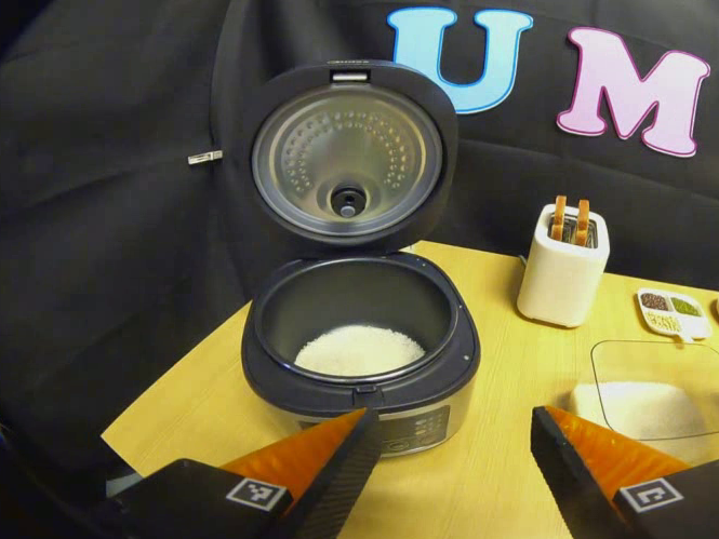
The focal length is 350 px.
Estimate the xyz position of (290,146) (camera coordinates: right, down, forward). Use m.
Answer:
(-0.079, -0.143, 0.340)

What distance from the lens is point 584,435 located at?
9.5cm

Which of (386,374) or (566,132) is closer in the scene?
(386,374)

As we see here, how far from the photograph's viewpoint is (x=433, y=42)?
58.8 centimetres

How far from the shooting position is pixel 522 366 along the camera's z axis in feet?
1.432

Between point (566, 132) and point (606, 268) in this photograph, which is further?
point (606, 268)

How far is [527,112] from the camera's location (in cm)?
58.8

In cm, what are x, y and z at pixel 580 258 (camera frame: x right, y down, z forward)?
(31.1, -1.6, 42.0)

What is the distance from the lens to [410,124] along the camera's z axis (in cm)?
31.2

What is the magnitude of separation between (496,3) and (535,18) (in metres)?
0.093

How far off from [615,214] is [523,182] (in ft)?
0.758

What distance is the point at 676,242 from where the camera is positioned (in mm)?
551

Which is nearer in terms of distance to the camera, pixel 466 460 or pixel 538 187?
pixel 466 460

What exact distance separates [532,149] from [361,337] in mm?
557

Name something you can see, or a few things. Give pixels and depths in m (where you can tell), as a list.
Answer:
- open rice cooker (360, 353): 0.419 m
- bench (473, 521)

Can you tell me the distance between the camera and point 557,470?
8.8cm

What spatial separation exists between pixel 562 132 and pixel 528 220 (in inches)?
9.62

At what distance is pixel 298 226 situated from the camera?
405 millimetres
